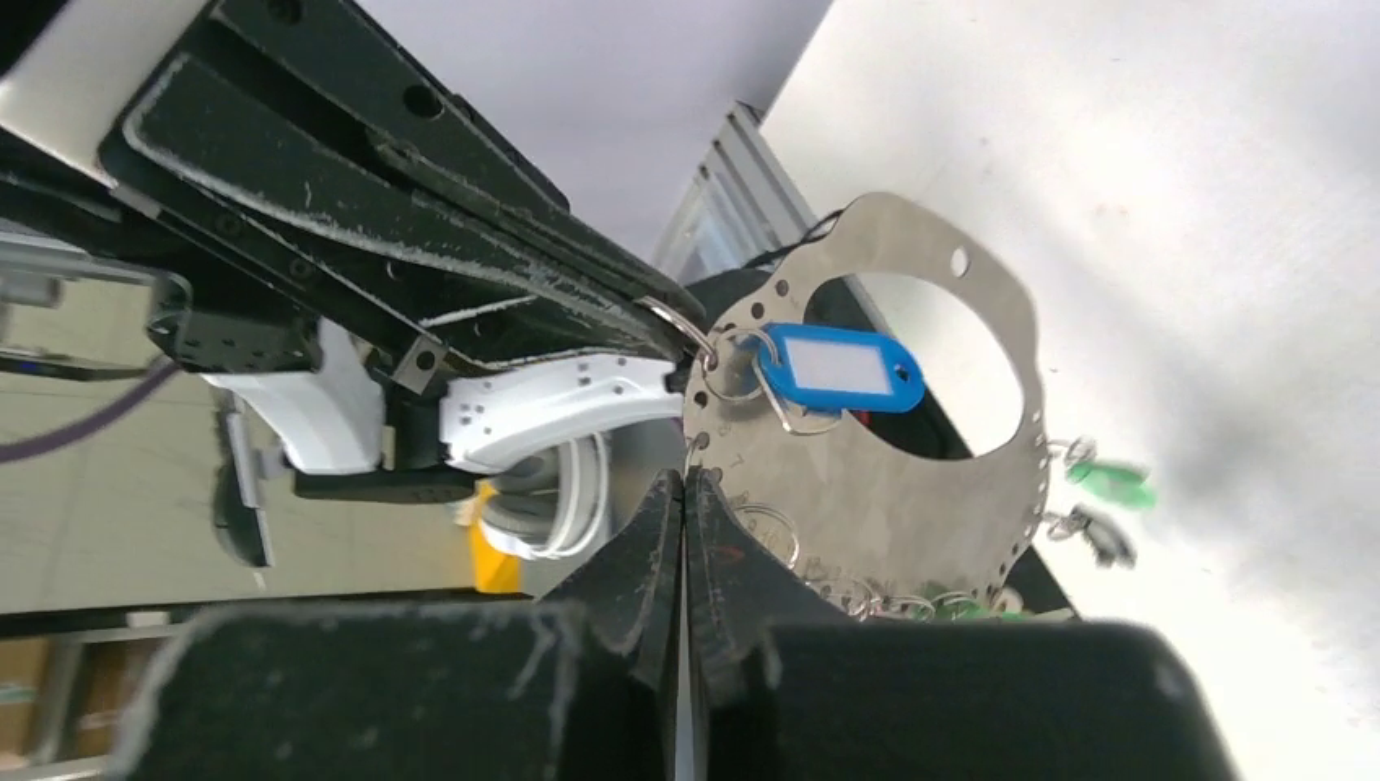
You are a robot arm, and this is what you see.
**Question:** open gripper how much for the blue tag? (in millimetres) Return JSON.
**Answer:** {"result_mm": 22}

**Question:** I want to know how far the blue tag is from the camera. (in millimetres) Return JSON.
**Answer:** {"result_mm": 180}

